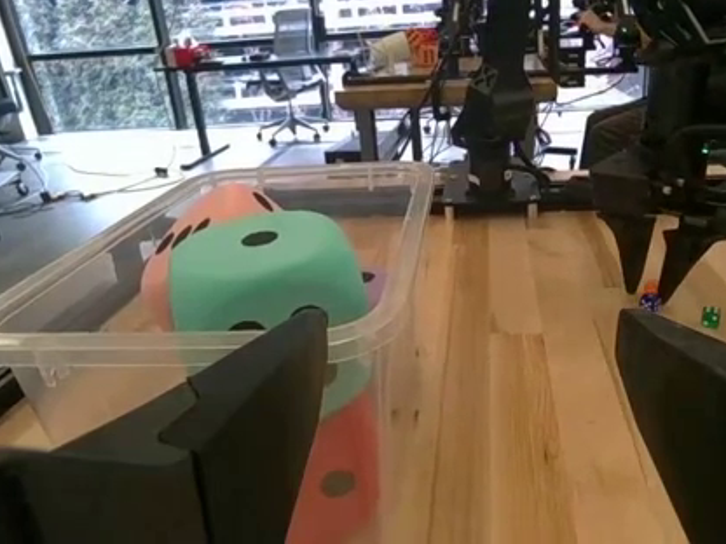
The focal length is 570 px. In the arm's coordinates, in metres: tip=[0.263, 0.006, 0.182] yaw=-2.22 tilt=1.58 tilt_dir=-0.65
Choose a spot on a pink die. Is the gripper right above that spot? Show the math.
Pink die: pixel (232, 203)
Going straight down, the gripper lands: below the image
Gap right in the image ≈ -0.121 m
Gap up in the image ≈ 0.204 m
Image right, in the arm's axes = (cos(yaw), sin(yaw)) = (cos(-2.22), sin(-2.22)) = (-0.605, -0.797)
Image up, in the arm's axes = (-sin(yaw), cos(yaw)) = (0.797, -0.605)
Move = gap right × image right + gap up × image up = -0.121 × (-0.605, -0.797) + 0.204 × (0.797, -0.605) = (0.236, -0.027) m
Target = tip + move = (0.263, 0.006) + (0.236, -0.027) = (0.499, -0.021) m
Length of the move = √(0.236² + (-0.027)²) = 0.238 m
Lined up (within 0.02 m)? 0.238 ≥ 0.02, so no
